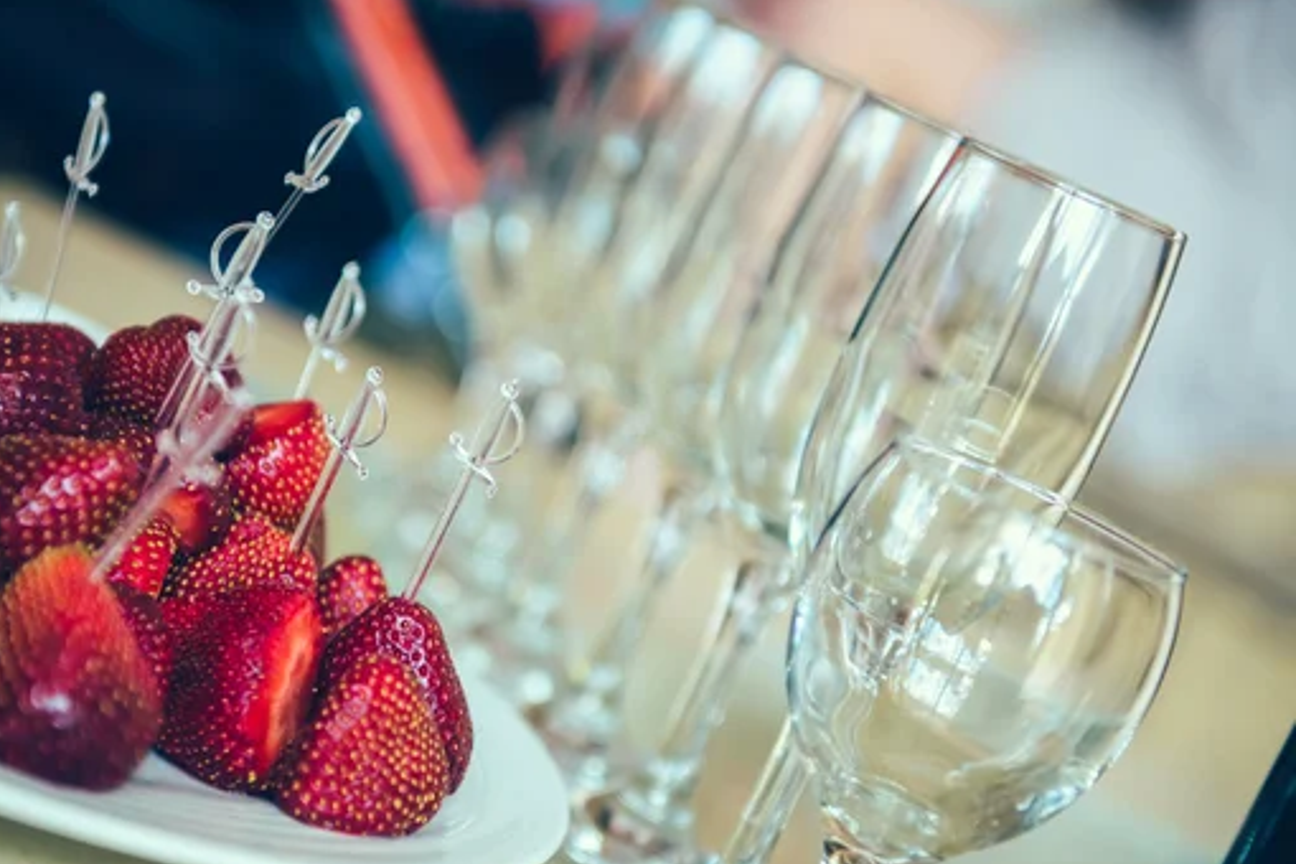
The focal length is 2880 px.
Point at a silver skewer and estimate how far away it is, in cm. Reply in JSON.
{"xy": [80, 184], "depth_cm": 62.3}
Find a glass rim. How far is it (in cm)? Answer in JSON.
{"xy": [1068, 512], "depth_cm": 57.1}
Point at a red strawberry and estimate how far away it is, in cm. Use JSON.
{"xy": [52, 679], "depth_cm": 52.7}
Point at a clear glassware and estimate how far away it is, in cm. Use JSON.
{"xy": [745, 433], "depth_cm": 73.9}
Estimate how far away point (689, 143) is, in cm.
98.7
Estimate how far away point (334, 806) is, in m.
0.574
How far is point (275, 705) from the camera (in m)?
0.569
